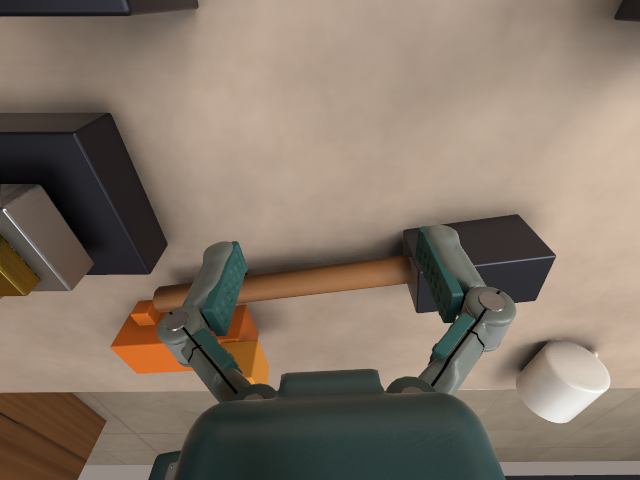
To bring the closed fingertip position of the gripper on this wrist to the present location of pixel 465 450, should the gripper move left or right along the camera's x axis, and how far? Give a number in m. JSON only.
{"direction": "right", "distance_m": 0.020}

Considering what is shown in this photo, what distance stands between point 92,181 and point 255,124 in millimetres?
112

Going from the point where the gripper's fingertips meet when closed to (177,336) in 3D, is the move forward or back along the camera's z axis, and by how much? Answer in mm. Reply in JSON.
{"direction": "back", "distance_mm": 36}

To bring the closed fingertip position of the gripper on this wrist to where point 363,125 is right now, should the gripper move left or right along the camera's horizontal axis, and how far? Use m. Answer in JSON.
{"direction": "right", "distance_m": 0.027}

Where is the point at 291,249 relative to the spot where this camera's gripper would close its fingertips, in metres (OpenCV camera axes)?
(-0.031, 0.006, 0.162)

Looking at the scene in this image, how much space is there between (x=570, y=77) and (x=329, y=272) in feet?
0.709

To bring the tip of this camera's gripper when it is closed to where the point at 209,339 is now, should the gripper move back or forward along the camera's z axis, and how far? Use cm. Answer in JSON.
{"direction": "back", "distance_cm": 3.7}

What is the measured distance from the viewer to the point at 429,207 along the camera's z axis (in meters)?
0.252

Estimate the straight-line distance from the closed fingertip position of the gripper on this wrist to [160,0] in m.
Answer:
0.126

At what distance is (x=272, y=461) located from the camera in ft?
0.160

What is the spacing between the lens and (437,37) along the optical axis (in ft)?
0.575

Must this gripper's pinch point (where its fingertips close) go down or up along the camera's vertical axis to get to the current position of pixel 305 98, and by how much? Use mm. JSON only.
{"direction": "up", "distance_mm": 97}

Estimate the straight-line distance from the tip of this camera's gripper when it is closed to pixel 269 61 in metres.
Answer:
0.135

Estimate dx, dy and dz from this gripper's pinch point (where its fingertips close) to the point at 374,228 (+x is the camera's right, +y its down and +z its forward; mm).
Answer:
(46, -13, 147)

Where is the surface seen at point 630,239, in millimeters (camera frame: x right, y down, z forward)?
(293, 0, 277)

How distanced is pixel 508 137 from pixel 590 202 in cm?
10.9

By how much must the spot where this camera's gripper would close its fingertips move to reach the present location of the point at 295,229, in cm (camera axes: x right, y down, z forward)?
(-2.6, -1.2, 14.7)

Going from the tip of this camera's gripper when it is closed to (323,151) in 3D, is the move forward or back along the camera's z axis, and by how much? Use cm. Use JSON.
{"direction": "forward", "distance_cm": 10.0}

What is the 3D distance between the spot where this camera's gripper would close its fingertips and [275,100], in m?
0.128

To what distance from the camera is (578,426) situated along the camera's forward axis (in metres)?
2.597
